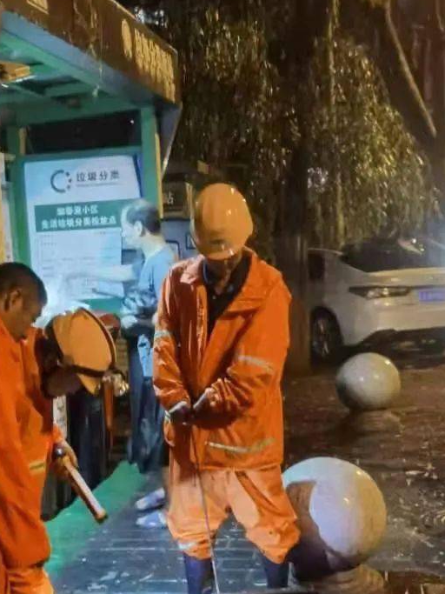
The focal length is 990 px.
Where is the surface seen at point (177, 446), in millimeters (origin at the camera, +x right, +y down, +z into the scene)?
(-211, 707, 4649)

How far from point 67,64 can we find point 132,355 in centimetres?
223

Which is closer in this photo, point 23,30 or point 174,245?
point 23,30

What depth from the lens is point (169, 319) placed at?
4.78 metres

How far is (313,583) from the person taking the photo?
16.4 feet

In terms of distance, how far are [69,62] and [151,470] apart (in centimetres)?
320

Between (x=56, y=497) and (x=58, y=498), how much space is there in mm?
77

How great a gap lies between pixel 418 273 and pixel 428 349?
2.01m

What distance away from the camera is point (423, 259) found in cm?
1494

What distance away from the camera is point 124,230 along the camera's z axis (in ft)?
22.7

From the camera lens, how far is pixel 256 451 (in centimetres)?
454

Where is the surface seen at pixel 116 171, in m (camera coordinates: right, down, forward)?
(-0.81, -0.95, 7.60)

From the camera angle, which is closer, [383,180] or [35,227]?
[35,227]

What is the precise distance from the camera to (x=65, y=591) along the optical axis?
522cm

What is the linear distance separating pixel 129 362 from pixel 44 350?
3.50m

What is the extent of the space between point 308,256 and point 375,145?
211 cm

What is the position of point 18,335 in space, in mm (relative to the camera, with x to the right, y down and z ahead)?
(-720, 134, 3459)

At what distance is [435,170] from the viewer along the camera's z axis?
2040 cm

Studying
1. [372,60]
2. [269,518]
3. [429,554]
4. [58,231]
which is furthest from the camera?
[372,60]

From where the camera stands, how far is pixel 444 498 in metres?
6.93

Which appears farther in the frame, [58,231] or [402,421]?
[402,421]

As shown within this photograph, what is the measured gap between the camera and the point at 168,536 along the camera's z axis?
6.09 metres

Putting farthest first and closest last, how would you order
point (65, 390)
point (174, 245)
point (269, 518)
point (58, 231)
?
1. point (174, 245)
2. point (58, 231)
3. point (269, 518)
4. point (65, 390)
